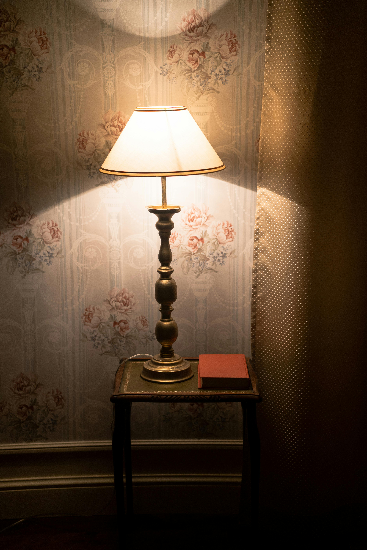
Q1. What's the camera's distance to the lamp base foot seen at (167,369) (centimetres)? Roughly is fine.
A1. That's 169 centimetres.

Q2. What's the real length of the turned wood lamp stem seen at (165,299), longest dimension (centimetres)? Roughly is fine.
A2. I'd guess 52 centimetres.

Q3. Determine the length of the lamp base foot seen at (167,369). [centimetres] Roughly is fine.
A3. About 12 centimetres, I think.

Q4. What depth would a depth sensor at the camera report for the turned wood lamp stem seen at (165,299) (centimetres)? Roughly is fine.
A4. It's roughly 169 centimetres from the lens.

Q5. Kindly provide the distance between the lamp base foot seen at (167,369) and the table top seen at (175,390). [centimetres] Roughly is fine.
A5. My estimate is 7 centimetres.

